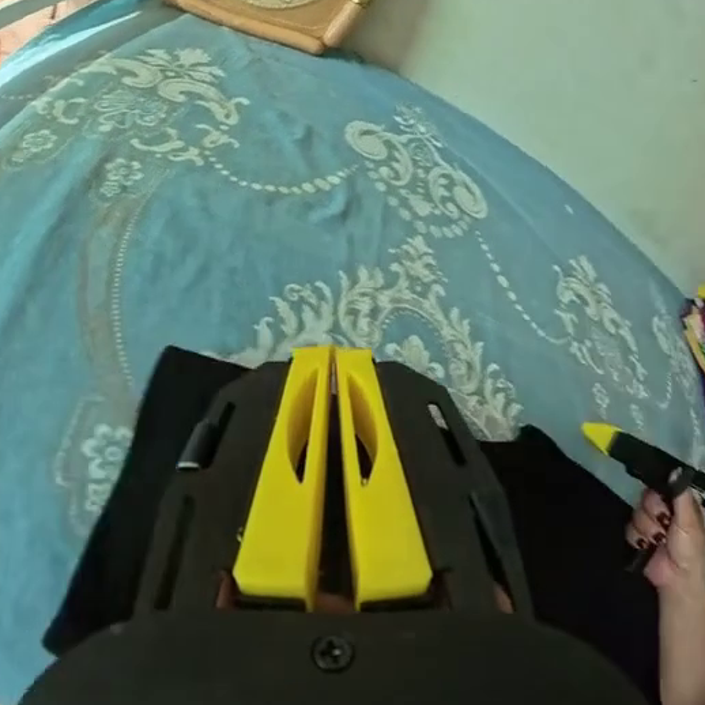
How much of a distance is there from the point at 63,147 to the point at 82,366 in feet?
1.100

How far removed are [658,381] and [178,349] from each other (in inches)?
41.64

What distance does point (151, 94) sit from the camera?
0.493 meters

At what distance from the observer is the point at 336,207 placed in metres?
0.537

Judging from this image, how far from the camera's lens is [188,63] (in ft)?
1.851

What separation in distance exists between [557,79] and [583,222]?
0.413 meters

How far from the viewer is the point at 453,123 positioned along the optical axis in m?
0.864

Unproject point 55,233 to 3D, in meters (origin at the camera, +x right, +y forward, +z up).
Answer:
(-0.329, 0.336, 0.136)

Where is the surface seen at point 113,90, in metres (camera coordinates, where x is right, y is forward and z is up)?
(-0.381, 0.463, 0.432)

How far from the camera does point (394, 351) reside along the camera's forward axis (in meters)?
0.464

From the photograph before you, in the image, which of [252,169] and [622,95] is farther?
[622,95]

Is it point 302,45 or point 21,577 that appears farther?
point 302,45

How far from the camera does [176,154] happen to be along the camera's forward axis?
0.459 meters

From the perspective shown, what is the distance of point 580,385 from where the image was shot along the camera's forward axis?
24.41 inches

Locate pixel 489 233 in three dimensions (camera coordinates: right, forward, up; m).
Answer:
(0.261, 0.687, 0.226)

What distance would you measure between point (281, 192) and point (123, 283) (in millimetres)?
256

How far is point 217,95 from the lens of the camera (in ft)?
1.805

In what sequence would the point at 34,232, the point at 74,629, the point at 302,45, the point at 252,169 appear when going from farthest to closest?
the point at 302,45
the point at 252,169
the point at 34,232
the point at 74,629

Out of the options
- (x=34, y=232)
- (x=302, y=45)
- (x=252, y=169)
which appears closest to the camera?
(x=34, y=232)

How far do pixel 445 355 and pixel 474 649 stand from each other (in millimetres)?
468

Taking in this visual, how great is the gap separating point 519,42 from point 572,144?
35.5cm

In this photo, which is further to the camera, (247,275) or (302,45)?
(302,45)

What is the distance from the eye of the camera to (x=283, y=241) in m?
0.468
